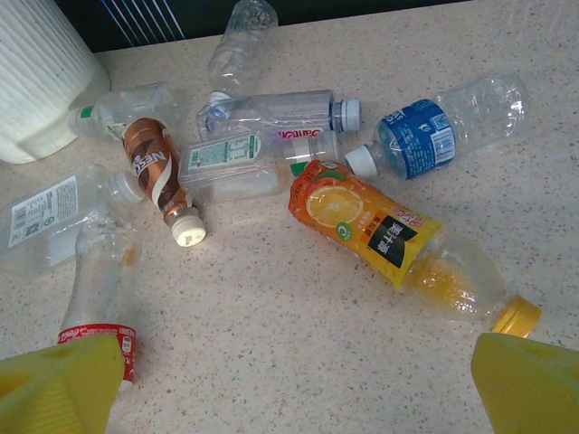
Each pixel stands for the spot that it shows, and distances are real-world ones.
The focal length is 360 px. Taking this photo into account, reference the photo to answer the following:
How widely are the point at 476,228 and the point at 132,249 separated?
1.084 ft

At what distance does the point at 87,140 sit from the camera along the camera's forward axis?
0.525 metres

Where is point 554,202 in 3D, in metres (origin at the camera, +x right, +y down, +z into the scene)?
(0.226, -0.015, 0.301)

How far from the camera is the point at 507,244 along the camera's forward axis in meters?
0.294

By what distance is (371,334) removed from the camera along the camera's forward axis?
28.8cm

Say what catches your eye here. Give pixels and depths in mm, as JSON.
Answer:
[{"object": "red-label bottle", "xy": [99, 280], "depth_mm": 322}, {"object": "blue-label bottle", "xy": [425, 136], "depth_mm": 298}, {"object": "brown bottle", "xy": [154, 176], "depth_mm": 374}, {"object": "bin", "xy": [40, 77], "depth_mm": 459}, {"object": "orange juice bottle", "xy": [380, 235], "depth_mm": 266}]

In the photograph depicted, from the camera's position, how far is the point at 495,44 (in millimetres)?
405

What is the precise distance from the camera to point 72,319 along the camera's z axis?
0.297 metres

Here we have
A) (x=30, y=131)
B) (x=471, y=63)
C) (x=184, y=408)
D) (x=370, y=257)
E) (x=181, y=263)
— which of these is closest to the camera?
(x=370, y=257)

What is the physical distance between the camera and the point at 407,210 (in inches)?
10.83

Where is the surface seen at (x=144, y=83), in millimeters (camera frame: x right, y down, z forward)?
(-233, -218, 559)

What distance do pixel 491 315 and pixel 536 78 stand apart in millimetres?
280

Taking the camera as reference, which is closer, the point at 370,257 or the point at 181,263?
the point at 370,257

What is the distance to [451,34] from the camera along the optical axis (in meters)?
0.432

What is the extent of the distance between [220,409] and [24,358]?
0.248 metres

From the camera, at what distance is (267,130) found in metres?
0.366

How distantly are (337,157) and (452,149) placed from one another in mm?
101

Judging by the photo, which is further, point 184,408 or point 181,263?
point 181,263
